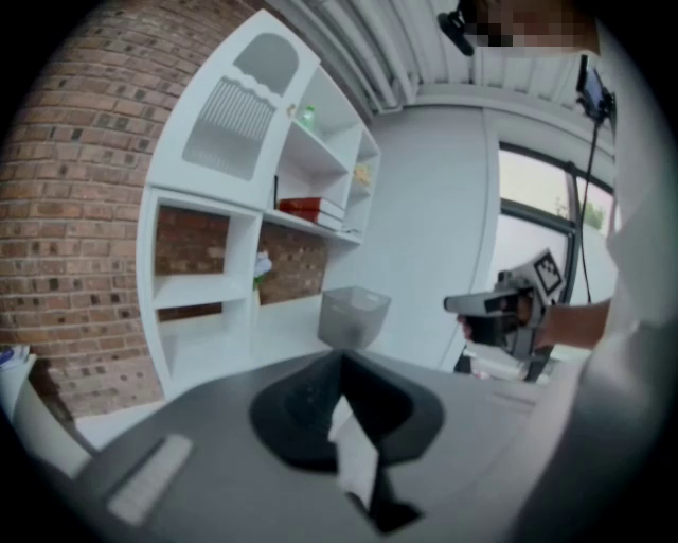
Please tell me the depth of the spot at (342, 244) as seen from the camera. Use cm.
Looking through the camera, the spot at (342, 244) is about 108.1 centimeters away.

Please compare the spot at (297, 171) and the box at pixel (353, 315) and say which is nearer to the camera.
In the comparison between the spot at (297, 171) and the box at pixel (353, 315), the closer to the camera is the box at pixel (353, 315).

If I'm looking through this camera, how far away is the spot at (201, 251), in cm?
From where the picture was taken, the spot at (201, 251) is about 52.5 centimeters away.

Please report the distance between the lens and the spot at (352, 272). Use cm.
The depth of the spot at (352, 272) is 104.4 centimeters.

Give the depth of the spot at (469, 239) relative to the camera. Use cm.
In camera coordinates, the spot at (469, 239) has a depth of 92.2 centimeters.

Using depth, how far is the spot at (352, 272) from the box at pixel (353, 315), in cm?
As the crow flies, the spot at (352, 272) to the box at pixel (353, 315) is 46.9 centimeters.

